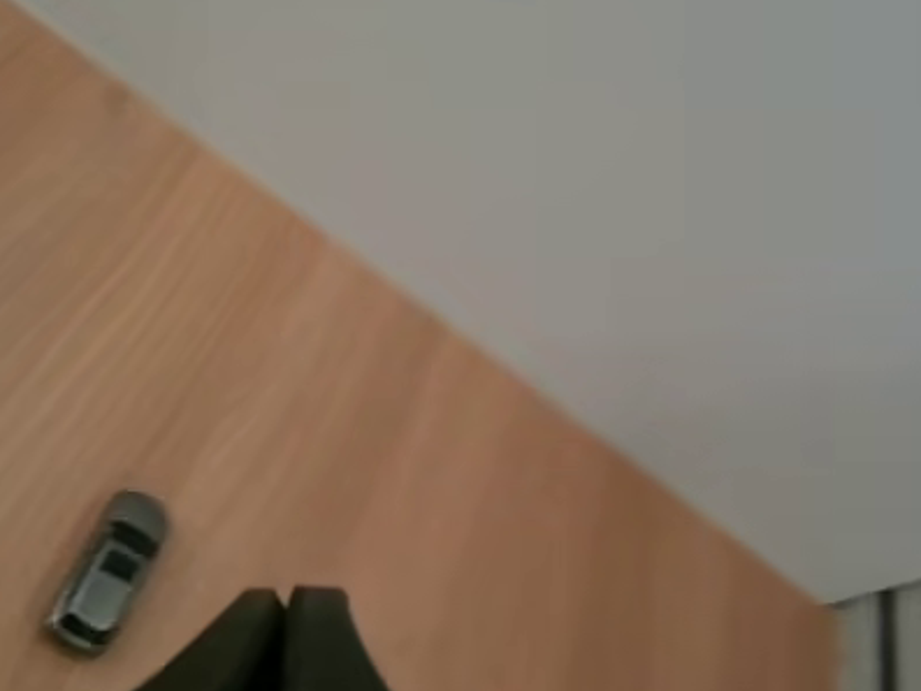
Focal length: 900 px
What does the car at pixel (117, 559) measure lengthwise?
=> Roughly 6.5 cm
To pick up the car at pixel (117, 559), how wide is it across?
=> Roughly 2.4 cm
